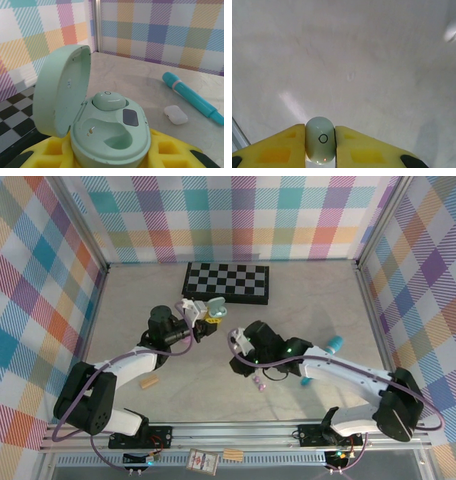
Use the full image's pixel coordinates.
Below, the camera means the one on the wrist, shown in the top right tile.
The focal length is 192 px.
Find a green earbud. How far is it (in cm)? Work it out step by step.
Location: (320, 133)
Opposite edges: (320, 116), (320, 163)
Apparent size = 163 − 116 = 47 px
Physical size ≈ 2.1 cm
Distance = focal length × physical size / apparent size = 192 × 2.1 / 47 = 8.6 cm
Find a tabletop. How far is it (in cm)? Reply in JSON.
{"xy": [358, 43], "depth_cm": 23.4}
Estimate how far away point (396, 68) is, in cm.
21.5
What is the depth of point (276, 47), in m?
0.276
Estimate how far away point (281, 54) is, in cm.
27.1
